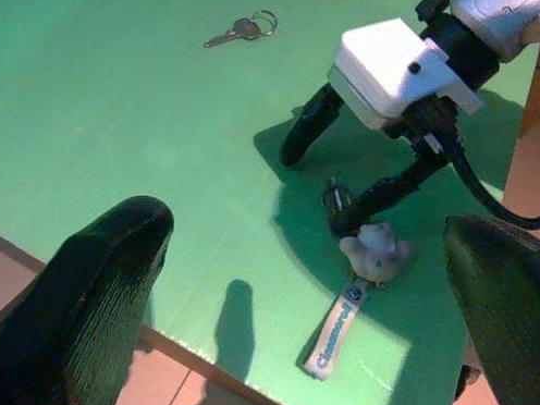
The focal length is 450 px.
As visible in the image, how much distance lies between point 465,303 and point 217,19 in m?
0.33

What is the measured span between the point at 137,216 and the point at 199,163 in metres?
0.21

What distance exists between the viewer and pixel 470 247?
9.2cm

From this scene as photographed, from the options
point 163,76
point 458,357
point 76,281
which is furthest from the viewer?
point 163,76

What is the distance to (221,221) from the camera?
27.4 cm

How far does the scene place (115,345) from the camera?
0.254 feet

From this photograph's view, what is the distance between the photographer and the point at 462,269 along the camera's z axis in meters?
0.10

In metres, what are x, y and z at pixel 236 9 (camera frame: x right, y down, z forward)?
(-0.028, -0.164, 0.371)

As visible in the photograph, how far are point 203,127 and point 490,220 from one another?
0.786 ft

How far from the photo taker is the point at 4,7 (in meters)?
0.33

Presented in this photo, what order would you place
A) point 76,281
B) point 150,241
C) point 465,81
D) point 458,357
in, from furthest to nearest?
point 458,357 → point 465,81 → point 150,241 → point 76,281

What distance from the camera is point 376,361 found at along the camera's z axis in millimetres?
254

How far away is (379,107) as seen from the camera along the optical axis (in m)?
0.20

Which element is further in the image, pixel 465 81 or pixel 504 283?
pixel 465 81

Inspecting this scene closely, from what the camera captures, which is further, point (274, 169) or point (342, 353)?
point (274, 169)

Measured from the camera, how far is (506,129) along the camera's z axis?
37.6 centimetres

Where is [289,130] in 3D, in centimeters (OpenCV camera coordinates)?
(1.4, -5.2, 32.0)

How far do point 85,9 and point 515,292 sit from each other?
1.189 ft

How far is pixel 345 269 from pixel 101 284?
0.739 ft

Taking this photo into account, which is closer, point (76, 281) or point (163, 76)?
point (76, 281)

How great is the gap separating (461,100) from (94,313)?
0.655 feet

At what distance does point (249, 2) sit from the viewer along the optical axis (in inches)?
14.89

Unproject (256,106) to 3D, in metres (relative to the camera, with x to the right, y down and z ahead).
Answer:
(-0.010, -0.071, 0.324)
